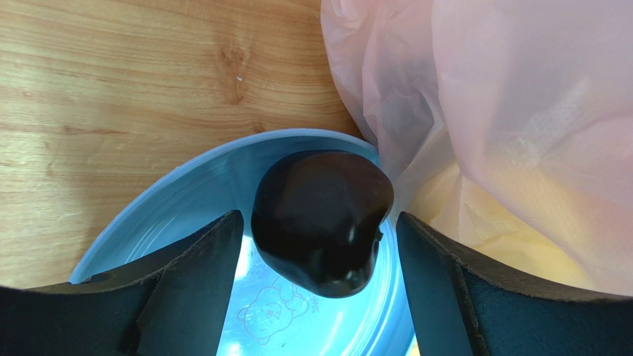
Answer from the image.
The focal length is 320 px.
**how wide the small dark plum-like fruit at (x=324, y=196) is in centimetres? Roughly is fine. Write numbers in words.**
five centimetres

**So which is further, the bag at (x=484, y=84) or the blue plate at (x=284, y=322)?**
the blue plate

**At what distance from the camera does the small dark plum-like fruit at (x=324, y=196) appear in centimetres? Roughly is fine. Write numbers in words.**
twelve centimetres

